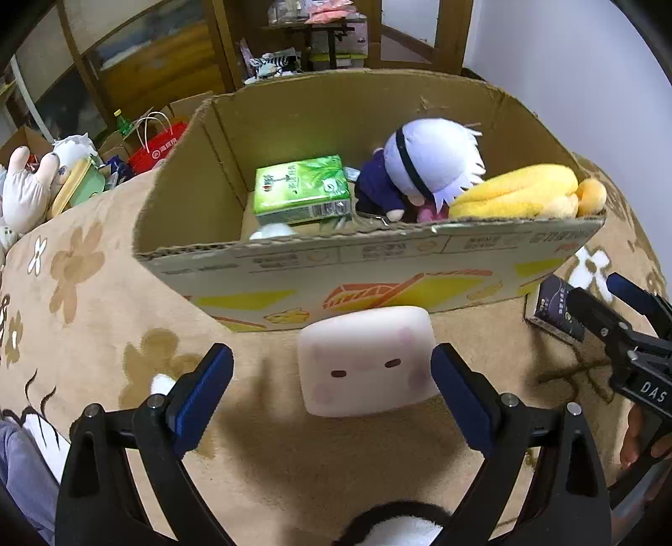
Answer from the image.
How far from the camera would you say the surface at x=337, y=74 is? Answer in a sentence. The z-distance from the camera to the surface at x=337, y=74 is 14.3 cm.
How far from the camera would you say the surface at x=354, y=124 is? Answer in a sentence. The z-distance from the camera to the surface at x=354, y=124 is 18.3 cm.
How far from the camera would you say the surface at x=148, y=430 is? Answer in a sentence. The z-distance from the camera to the surface at x=148, y=430 is 4.9 cm.
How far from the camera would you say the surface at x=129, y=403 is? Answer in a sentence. The z-distance from the camera to the surface at x=129, y=403 is 15.2 cm.
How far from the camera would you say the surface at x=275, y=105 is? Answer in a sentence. The z-distance from the camera to the surface at x=275, y=105 is 16.1 cm.
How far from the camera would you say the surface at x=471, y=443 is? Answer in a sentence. The z-distance from the camera to the surface at x=471, y=443 is 6.3 cm.
